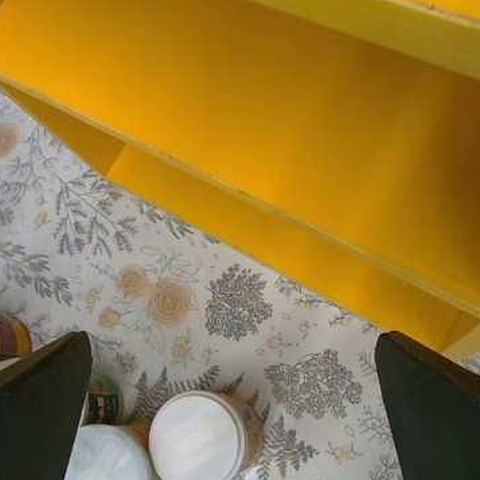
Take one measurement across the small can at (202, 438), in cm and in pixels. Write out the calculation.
Physical size ≈ 6.5 cm
Edges: (171, 398), (233, 477)
Size in the image = sqrt((233 - 171)^2 + (477 - 398)^2) = 100 px
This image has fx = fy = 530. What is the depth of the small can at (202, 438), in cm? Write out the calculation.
Distance = focal length * physical size / size in the image = 530 * 6.5 / 100 = 34.5 cm
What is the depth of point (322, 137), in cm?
24.6
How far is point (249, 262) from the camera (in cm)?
44.4
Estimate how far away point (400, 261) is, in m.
0.22
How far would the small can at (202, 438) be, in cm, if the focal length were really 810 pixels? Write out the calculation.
Distance = focal length * physical size / size in the image = 810 * 6.5 / 100 = 52.6 cm
